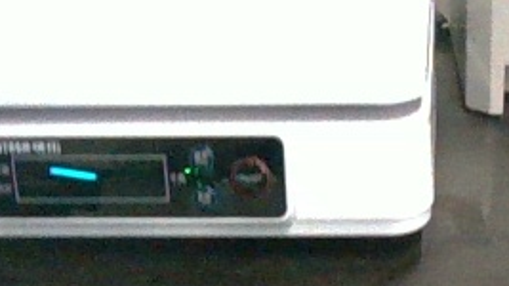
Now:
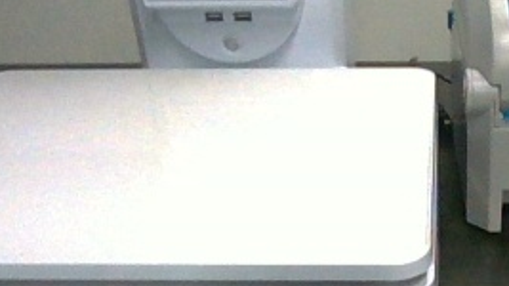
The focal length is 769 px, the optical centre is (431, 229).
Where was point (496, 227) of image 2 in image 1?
[498, 109]
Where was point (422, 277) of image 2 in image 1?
[416, 102]
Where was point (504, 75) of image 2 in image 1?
out of view
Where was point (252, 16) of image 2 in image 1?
out of view
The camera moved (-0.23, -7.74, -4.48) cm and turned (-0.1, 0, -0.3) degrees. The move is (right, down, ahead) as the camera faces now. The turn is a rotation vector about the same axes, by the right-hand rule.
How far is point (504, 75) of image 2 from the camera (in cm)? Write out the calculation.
Same point in image 1: out of view, so can't triangulate
Depth by eye ≈ 49.9 cm
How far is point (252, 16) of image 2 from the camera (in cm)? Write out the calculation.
Same point in image 1: out of view, so can't triangulate
Depth by eye ≈ 64.4 cm
